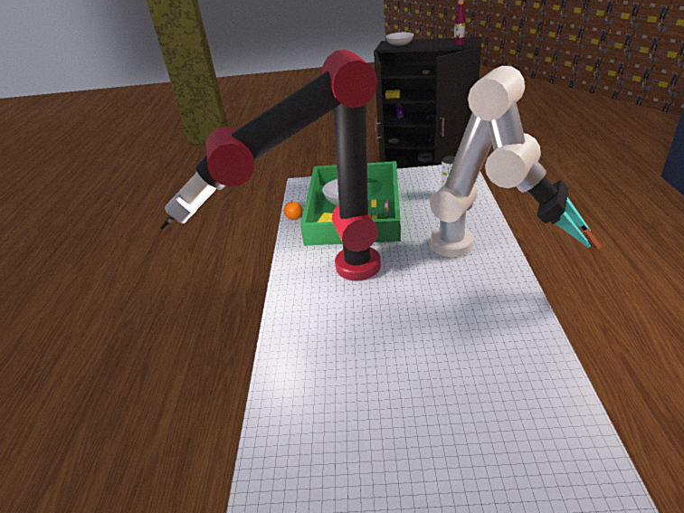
The estimated distance from the surface at 378,216 to the surface at 460,228 is 0.27m.
The estimated depth of the surface at 196,312 from the camera is 2.37m.
In this image, the depth of the surface at 460,244 is roughly 1.37m.
As the crow flies, the surface at 313,114 to the surface at 342,237 is 0.33m.
The camera is separated from the surface at 342,237 by 1.25m.
